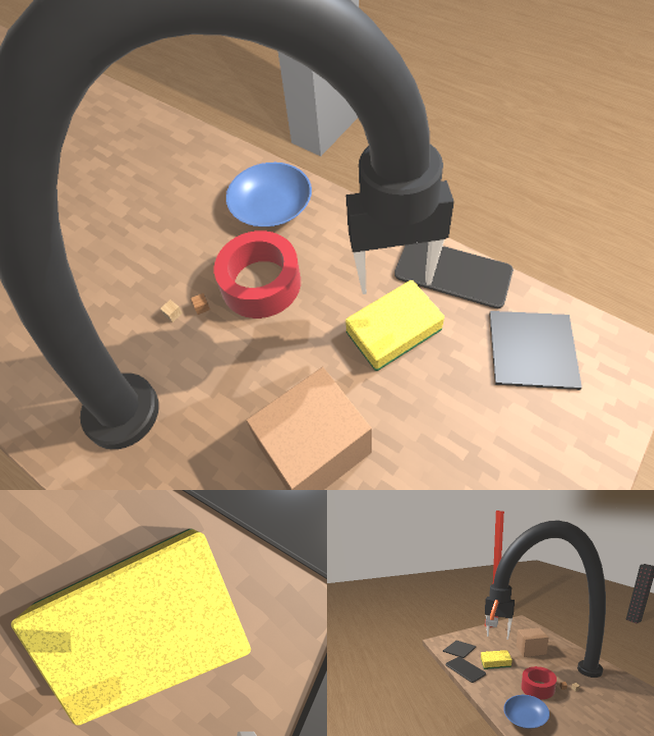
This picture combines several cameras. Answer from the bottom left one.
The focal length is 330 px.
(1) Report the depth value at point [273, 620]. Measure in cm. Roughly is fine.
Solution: 21 centimetres.
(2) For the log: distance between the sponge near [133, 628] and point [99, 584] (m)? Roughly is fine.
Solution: 0.03 metres.
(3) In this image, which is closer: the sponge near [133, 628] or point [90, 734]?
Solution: The sponge near [133, 628].
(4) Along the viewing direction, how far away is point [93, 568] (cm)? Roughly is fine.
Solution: 19 centimetres.
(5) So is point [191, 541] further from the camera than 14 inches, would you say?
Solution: No.
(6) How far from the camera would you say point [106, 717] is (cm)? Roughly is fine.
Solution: 22 centimetres.
